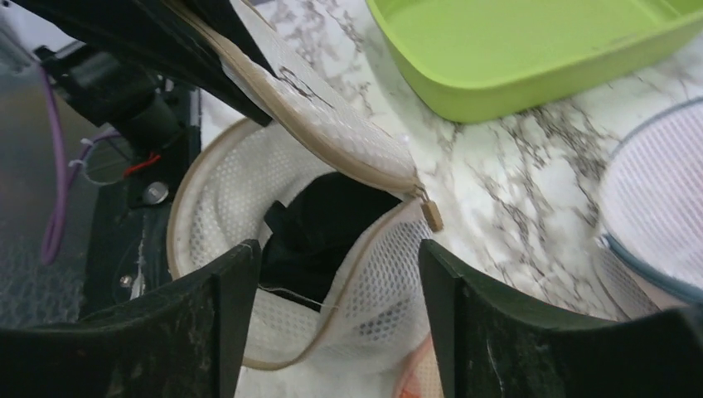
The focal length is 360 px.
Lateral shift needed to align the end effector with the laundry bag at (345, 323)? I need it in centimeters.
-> right 0.2cm
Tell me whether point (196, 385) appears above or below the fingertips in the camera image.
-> below
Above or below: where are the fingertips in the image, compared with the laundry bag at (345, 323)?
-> above
